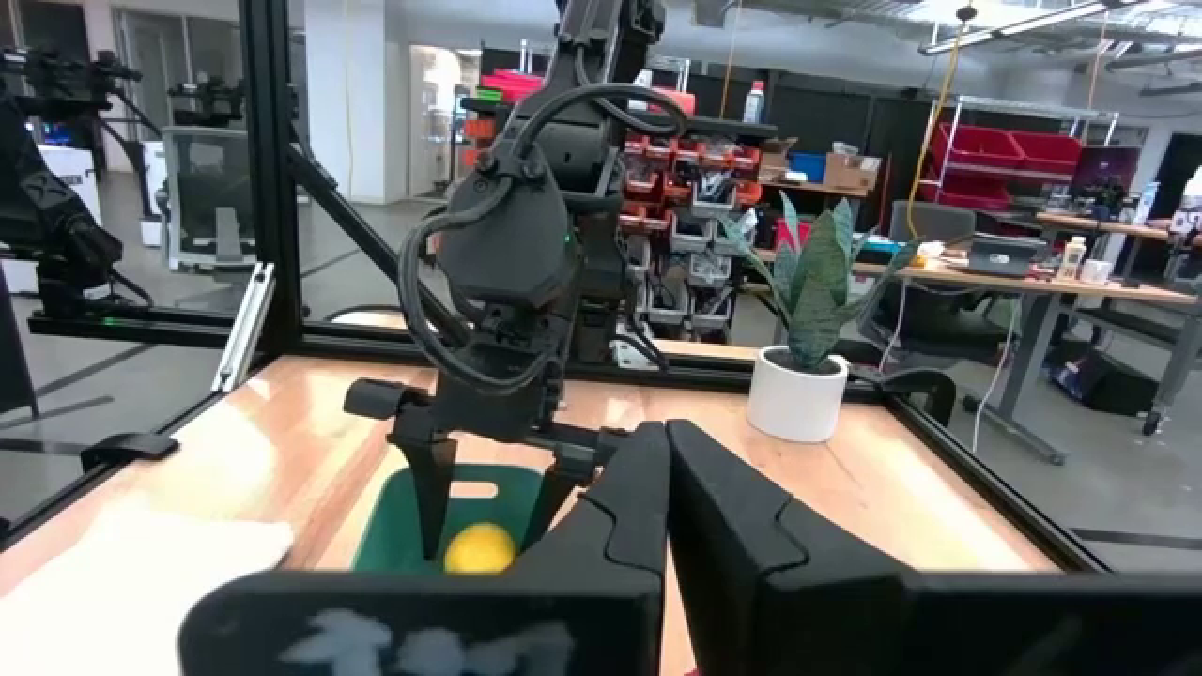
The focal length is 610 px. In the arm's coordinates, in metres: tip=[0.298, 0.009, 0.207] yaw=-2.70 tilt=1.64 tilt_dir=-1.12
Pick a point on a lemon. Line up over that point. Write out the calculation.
Lemon: pixel (477, 547)
Going straight down, the gripper lands: below the image
Error right in the image ~ -0.071 m
Error up in the image ~ 0.210 m
Image right, in the arm's axes = (cos(yaw), sin(yaw)) = (cos(-2.70), sin(-2.70)) = (-0.904, -0.427)
Image up, in the arm's axes = (-sin(yaw), cos(yaw)) = (0.427, -0.904)
Move = error right * image right + error up * image up = -0.071 * (-0.904, -0.427) + 0.210 * (0.427, -0.904) = (0.154, -0.160) m
New position = tip + move = (0.298, 0.009) + (0.154, -0.160) = (0.452, -0.151) m
Distance to move = sqrt(0.154**2 + (-0.160)**2) = 0.222 m
Lined up before the move (within 0.02 m)? 0.222 >= 0.02, so no
